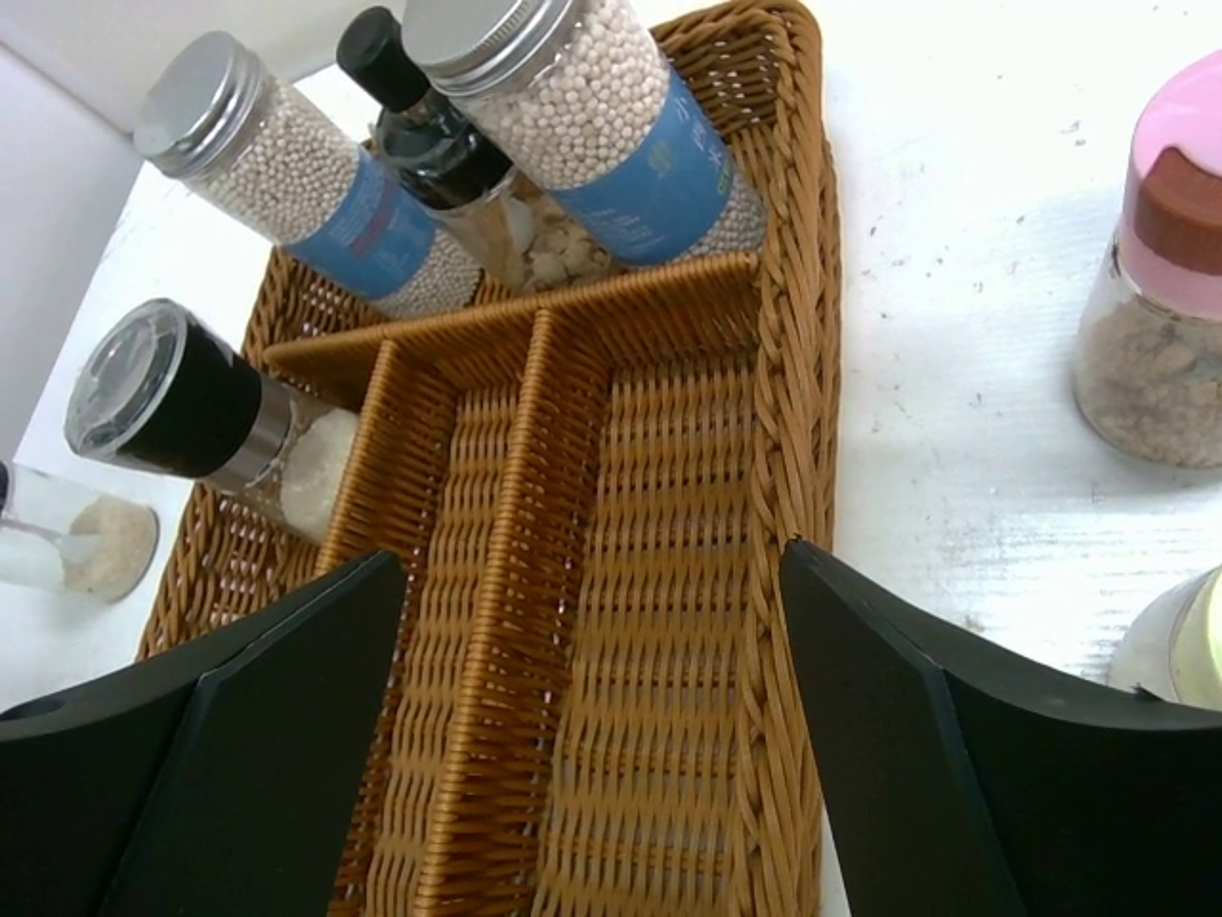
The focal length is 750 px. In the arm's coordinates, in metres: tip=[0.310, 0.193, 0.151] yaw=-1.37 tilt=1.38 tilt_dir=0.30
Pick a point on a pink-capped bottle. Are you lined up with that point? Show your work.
Pink-capped bottle: at (1165, 325)
Where the gripper would land if it went straight down: (790, 677)
Gap right in the picture ≈ 0.118 m
Gap up in the picture ≈ 0.055 m
Picture right, in the arm's axes = (cos(yaw), sin(yaw)) = (cos(-1.37), sin(-1.37)) = (0.199, -0.980)
Picture up, in the arm's axes = (-sin(yaw), cos(yaw)) = (0.980, 0.199)
Move = gap right × picture right + gap up × picture up = 0.118 × (0.199, -0.980) + 0.055 × (0.980, 0.199) = (0.077, -0.105) m
New position = tip + move = (0.310, 0.193) + (0.077, -0.105) = (0.387, 0.088) m
Distance to move = √(0.077² + (-0.105)²) = 0.130 m
Lined up (within 0.02 m)? 0.130 ≥ 0.02, so no
